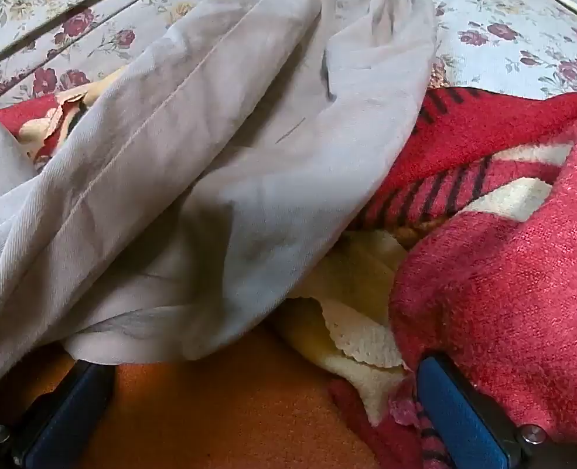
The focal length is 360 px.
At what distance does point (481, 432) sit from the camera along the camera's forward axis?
65 millimetres

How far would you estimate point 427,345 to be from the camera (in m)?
0.095

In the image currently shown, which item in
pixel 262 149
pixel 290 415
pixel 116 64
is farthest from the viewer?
pixel 116 64

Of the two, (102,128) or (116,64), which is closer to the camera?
(102,128)

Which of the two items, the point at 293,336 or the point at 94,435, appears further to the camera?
the point at 293,336

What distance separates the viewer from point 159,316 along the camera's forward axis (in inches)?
3.50

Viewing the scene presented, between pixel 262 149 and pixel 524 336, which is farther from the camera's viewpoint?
pixel 262 149

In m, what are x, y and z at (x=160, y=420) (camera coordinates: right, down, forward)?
(-0.034, 0.051, 0.085)

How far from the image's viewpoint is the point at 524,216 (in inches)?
3.40

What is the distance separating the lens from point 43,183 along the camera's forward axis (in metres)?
0.062

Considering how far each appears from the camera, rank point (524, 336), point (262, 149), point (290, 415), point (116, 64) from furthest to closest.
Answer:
point (116, 64), point (262, 149), point (290, 415), point (524, 336)

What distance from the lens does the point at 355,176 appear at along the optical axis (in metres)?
0.109

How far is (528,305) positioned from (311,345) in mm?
64

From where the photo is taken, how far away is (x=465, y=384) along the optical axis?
7.9 centimetres

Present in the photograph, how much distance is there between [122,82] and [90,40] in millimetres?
188

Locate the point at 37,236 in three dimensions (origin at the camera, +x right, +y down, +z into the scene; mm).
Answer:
(-51, 0, 61)

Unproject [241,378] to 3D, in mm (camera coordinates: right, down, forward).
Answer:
(-13, 42, 99)

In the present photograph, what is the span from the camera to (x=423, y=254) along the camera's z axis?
0.346 feet

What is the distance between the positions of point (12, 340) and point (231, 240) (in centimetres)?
6.2

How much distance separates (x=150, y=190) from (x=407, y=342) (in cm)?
8.5

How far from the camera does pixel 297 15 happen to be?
145 mm

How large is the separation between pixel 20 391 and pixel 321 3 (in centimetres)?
22.1
